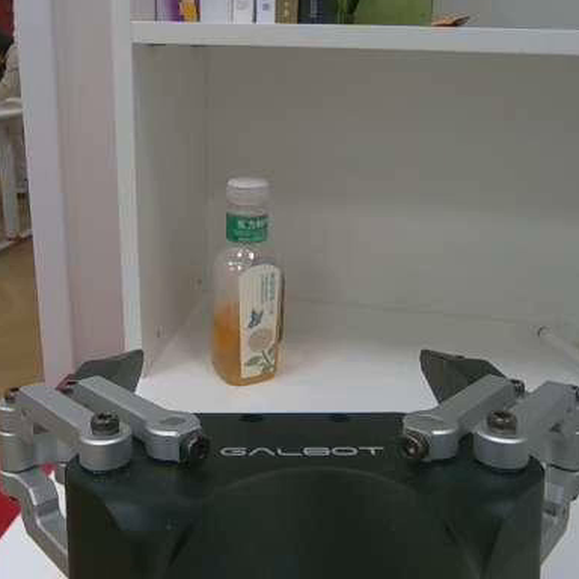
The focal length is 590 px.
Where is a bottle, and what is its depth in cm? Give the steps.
Position in the image: (248, 278)
Endpoints: (245, 383), (250, 178)
Span in pixels = √((250 − 245)² + (383 − 178)²) = 205 px
Actual span ≈ 20.5 cm
Distance from the camera = focal length × actual span / span in pixels = 590 × 20.5 / 205 = 59.0 cm
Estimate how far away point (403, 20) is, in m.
0.569
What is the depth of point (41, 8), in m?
0.761
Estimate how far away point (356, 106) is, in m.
0.719
